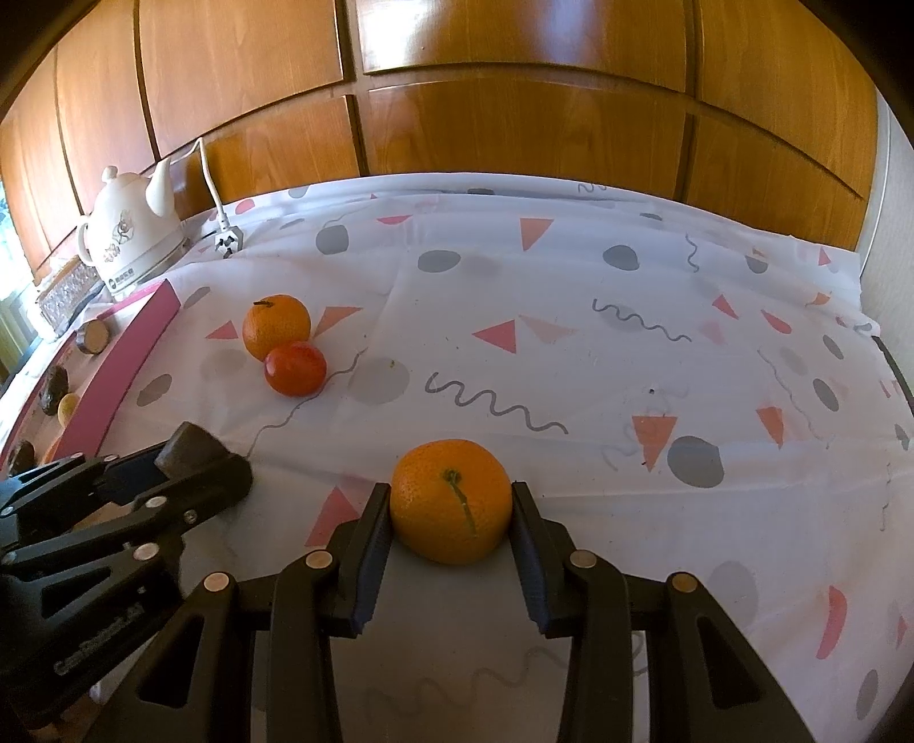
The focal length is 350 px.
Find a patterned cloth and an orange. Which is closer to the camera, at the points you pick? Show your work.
Patterned cloth: at (680, 375), depth ≈ 16.0 cm
Orange: at (449, 488), depth ≈ 9.8 cm
Depths: 9.8 < 16.0
Closer: orange
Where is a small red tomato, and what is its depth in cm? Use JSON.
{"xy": [293, 367], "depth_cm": 15.2}
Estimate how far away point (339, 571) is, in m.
0.073
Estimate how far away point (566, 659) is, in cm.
8.2
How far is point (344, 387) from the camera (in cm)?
16.6
